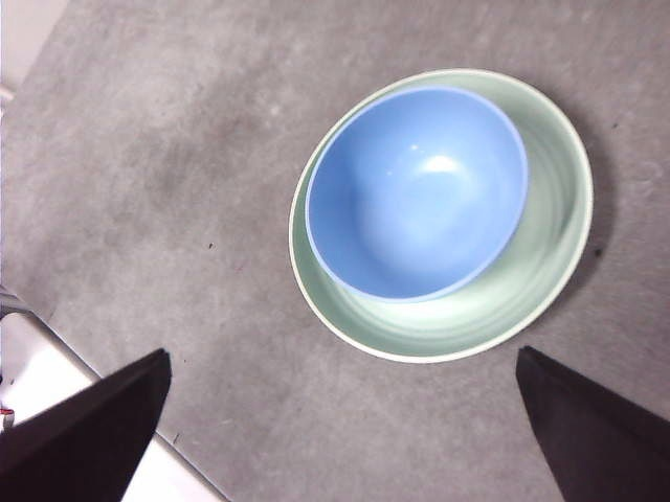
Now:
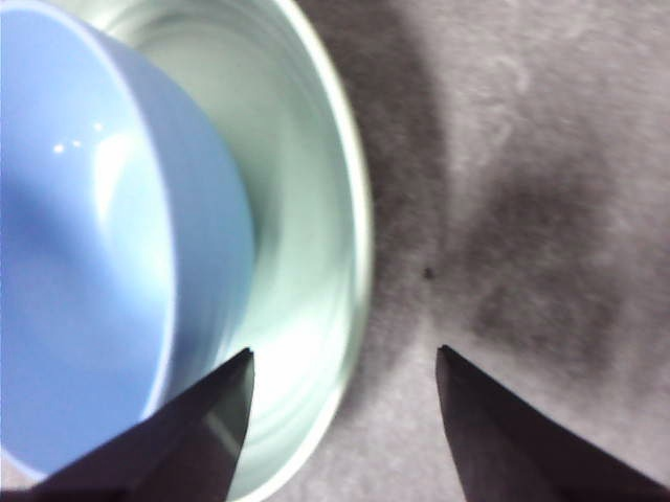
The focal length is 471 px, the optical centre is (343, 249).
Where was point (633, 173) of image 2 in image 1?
out of view
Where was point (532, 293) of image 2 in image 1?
[655, 264]
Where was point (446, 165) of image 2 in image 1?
[615, 202]
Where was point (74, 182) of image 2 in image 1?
[376, 179]
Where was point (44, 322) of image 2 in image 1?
[343, 247]
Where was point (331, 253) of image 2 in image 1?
[539, 238]
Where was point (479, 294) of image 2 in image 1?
[627, 263]
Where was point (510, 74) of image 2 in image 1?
[653, 170]
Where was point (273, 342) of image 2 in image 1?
[489, 282]
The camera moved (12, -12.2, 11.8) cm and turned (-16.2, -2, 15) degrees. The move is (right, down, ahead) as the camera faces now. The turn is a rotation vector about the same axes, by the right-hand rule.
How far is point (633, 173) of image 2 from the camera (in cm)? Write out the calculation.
Same point in image 1: out of view, so can't triangulate
Estimated depth ≈ 11.2 cm
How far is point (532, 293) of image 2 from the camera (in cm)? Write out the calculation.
Same point in image 1: (655, 264)
Lens distortion: small
Corrected for the turn = (655, 264) rotated by (16.2, 2, -15) degrees = (673, 36)
Shift in y = 36 - 293 = -257 px
Pixels from centre = 36 - 249 = -213 px
Depth = (focal length × move down - pixels from centre × move ahead) / shift = (471 × (-12.2) - (-213) × 11.8) / (-257) = (-5746.2 - (-2513.4)) / (-257) = -3232.8 / (-257) = 12.6 cm
